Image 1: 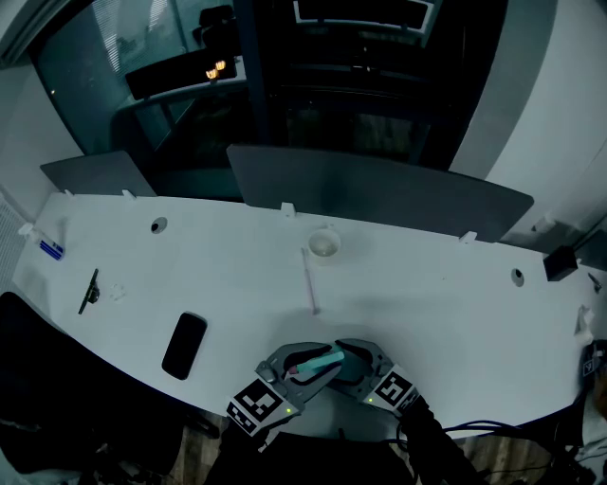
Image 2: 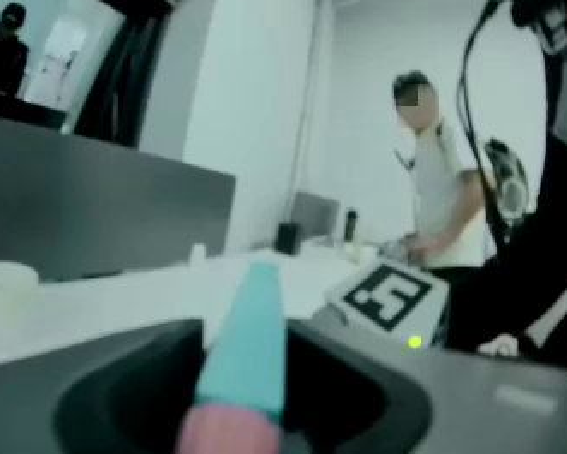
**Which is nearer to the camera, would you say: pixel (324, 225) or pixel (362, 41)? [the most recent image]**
pixel (324, 225)

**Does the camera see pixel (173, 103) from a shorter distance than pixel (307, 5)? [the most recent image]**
yep

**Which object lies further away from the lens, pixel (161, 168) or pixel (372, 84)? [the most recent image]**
pixel (372, 84)

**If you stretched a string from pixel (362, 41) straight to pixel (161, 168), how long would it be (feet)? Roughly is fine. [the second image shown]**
7

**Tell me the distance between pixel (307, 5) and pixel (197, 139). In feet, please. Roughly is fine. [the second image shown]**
5

